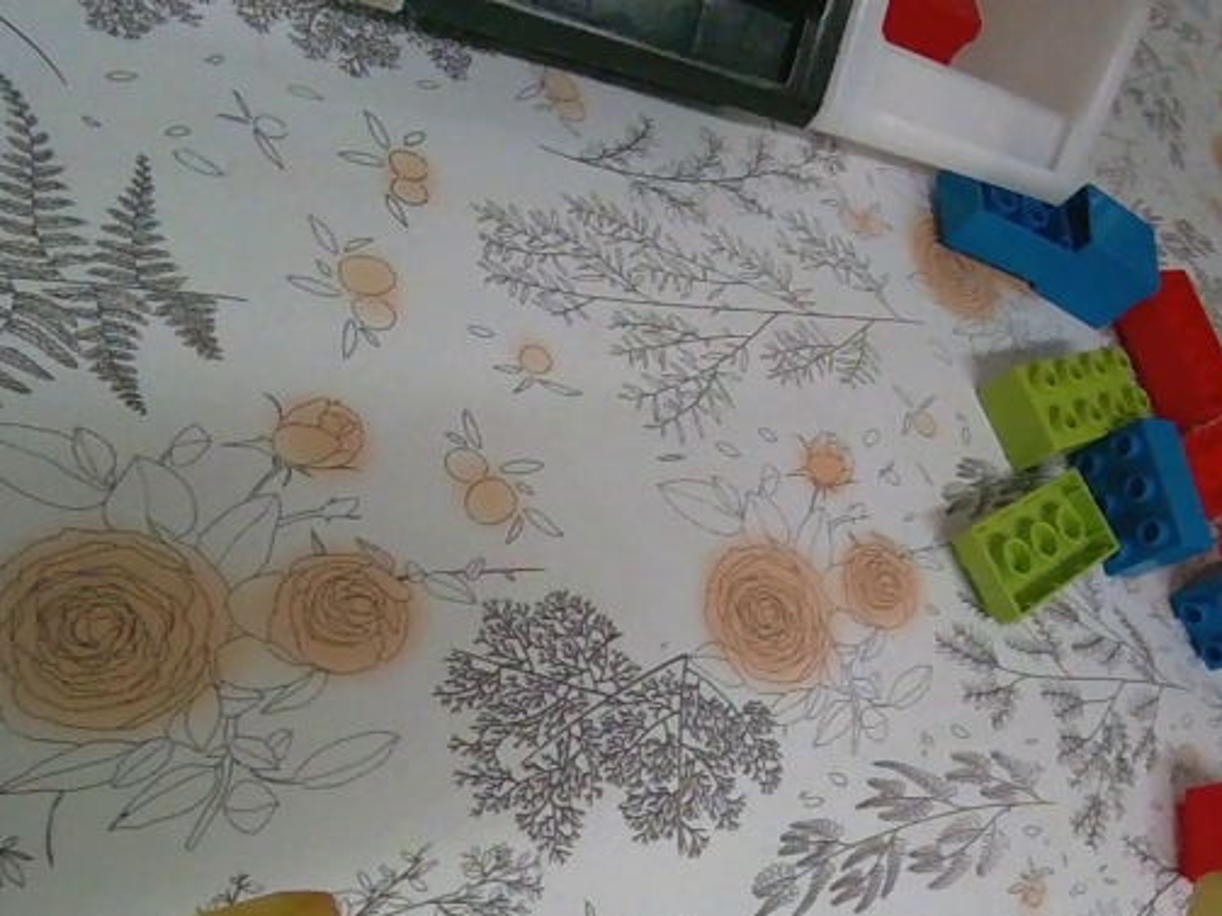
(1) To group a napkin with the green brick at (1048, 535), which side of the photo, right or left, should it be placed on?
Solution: Right
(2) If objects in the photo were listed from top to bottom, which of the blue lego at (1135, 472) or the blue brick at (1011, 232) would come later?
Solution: The blue lego
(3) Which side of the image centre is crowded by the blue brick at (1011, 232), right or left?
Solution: Right
